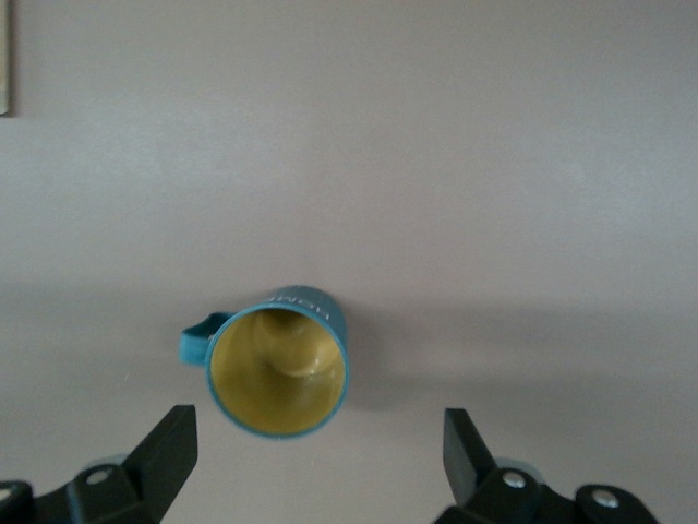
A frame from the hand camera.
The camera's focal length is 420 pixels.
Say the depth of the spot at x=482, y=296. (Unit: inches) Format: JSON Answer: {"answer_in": 13.1}
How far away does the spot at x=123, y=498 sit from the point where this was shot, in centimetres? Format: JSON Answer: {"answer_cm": 9.8}
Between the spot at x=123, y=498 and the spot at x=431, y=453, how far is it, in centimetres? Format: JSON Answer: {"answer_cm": 29.5}
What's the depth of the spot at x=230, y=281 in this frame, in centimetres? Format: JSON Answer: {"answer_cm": 33.8}
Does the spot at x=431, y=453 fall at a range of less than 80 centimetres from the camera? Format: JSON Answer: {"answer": true}
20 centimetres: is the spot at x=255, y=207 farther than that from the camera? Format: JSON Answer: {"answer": true}
